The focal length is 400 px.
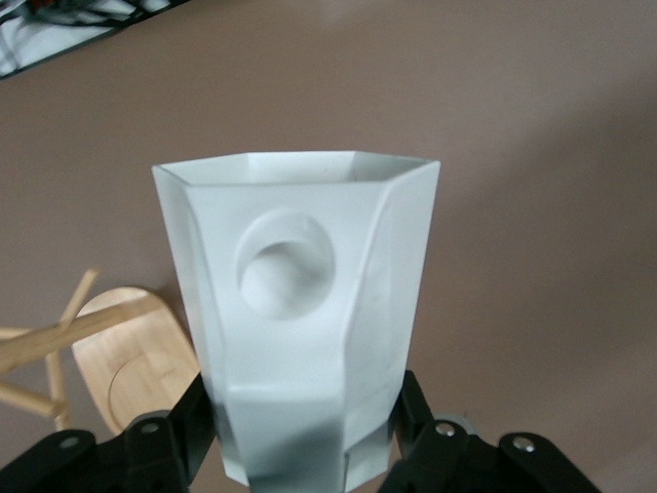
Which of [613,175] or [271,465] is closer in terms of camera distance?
[271,465]

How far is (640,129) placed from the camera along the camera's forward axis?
0.592 meters

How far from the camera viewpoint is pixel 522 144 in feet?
1.879

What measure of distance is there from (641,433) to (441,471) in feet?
2.308

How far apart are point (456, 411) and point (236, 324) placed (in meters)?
0.537

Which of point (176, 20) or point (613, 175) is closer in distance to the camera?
point (176, 20)

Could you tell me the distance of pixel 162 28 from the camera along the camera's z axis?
1.708 ft

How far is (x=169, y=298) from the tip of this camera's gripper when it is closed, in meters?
0.413

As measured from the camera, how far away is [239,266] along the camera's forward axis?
106mm

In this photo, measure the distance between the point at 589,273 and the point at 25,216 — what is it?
781 mm

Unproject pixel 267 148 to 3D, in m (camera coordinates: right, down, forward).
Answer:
(-0.087, -0.138, 0.535)

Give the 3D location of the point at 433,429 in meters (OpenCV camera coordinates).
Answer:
(0.029, 0.051, 0.113)

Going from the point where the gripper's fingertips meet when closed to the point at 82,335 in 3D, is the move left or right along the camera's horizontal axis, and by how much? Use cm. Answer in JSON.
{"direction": "left", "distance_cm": 25.1}

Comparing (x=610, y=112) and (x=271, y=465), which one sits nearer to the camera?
(x=271, y=465)

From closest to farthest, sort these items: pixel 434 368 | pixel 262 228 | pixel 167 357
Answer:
pixel 262 228, pixel 167 357, pixel 434 368

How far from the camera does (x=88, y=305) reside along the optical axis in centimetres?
49.9

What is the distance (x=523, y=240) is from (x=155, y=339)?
524 millimetres

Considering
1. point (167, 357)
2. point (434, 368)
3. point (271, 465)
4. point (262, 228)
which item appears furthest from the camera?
point (434, 368)

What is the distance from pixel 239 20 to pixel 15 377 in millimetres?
551

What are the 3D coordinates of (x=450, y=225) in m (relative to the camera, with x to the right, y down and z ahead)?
(0.167, -0.036, 0.562)

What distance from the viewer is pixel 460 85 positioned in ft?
1.848

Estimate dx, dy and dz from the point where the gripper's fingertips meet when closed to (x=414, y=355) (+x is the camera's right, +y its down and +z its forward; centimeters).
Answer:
(12.6, 8.5, 39.3)

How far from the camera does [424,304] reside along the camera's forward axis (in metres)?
0.558

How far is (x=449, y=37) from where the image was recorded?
0.562 metres

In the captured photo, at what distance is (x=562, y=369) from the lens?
0.579 metres

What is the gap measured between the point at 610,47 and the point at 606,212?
245mm

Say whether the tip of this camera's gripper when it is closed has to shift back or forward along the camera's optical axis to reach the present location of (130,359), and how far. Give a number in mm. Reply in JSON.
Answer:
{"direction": "forward", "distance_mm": 344}
